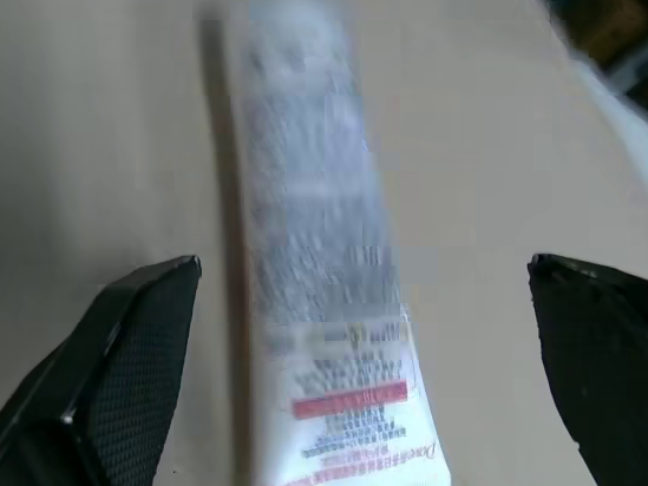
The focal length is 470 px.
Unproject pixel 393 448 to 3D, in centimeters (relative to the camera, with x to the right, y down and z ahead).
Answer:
(1.9, 5.6, 12.9)

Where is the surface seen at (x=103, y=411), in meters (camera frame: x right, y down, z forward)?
(-0.029, 0.022, 0.061)

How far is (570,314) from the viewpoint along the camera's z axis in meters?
0.084

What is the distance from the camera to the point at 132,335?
69mm

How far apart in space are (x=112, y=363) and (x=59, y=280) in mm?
62

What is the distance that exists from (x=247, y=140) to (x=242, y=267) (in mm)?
41

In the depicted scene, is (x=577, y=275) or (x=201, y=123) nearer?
(x=577, y=275)

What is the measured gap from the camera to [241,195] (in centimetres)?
14.4

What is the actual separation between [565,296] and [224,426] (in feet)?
0.280

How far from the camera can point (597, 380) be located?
76 millimetres

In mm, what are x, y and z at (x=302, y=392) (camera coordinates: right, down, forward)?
(-6, 39, 122)

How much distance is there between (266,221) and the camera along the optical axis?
13.4 cm

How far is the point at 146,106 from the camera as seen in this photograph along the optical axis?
0.142 meters

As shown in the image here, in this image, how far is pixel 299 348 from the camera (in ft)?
0.409

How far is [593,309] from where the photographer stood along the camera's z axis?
0.255 feet

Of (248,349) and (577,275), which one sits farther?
(248,349)

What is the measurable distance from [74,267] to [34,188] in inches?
0.95

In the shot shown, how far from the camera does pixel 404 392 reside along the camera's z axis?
0.441 feet

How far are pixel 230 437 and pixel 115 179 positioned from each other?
3.02 inches

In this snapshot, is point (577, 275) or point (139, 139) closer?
point (577, 275)
